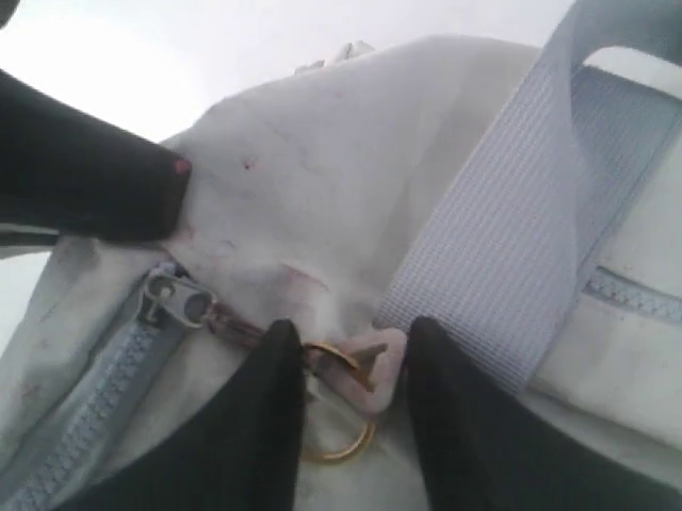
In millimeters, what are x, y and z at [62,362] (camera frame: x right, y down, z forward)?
(-69, 33, 133)

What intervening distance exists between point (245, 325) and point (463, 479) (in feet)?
0.24

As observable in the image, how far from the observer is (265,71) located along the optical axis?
330 mm

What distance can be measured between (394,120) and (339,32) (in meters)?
0.20

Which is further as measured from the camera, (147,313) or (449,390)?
(147,313)

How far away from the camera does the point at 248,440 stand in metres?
0.07

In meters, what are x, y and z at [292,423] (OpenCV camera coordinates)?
(-0.009, 0.037, 0.103)

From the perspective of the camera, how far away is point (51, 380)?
132mm

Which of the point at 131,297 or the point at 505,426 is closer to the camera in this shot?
the point at 505,426

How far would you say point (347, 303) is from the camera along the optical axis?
12.8 cm

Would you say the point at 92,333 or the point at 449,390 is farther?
the point at 92,333

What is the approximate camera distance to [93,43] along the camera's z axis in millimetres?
430

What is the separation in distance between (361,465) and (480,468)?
6.1cm

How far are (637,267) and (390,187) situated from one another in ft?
0.20

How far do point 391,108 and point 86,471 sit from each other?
0.12 meters

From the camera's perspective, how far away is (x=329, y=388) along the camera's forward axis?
0.11m

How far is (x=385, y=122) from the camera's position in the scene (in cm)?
14.1

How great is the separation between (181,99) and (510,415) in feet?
1.07

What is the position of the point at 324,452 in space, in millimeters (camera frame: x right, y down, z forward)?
(-3, 49, 118)

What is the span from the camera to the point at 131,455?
13.2 cm

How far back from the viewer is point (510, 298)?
11.1 centimetres
